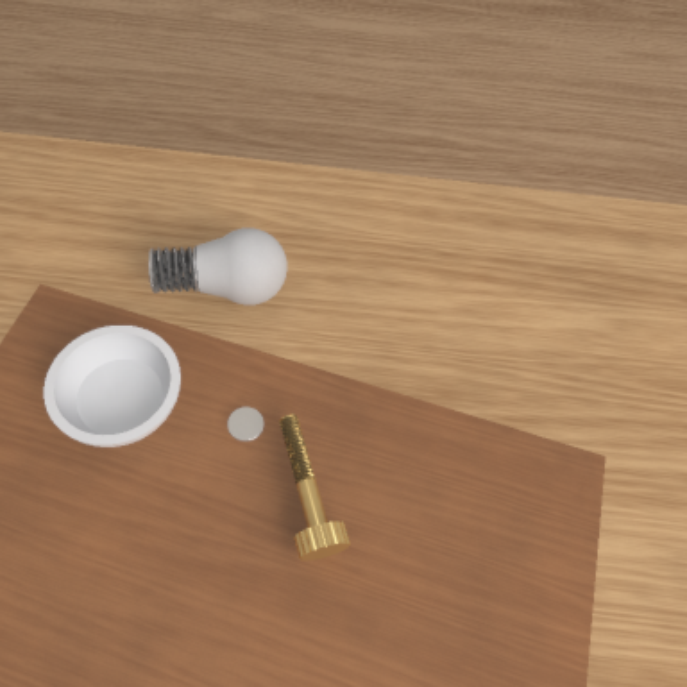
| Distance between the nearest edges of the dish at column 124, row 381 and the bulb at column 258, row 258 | 26 millimetres |
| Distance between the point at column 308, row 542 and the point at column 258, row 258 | 146 millimetres |
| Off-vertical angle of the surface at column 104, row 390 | 90° |
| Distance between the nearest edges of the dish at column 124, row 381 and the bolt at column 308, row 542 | 52 millimetres |
